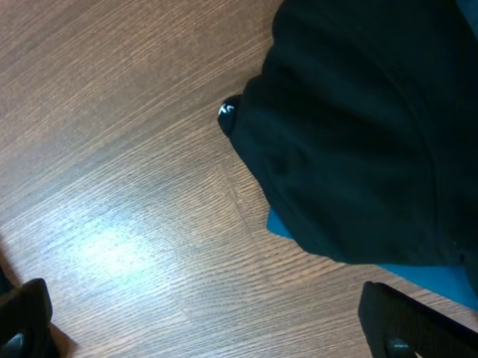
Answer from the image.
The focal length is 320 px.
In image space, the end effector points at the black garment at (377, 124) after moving up.
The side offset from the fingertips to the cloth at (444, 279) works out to 140 mm to the right.
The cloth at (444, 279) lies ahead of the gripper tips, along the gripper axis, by 79 mm.
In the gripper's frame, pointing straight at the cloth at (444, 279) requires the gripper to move down.
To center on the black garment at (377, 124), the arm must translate right.
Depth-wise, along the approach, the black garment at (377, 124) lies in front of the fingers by 114 mm.
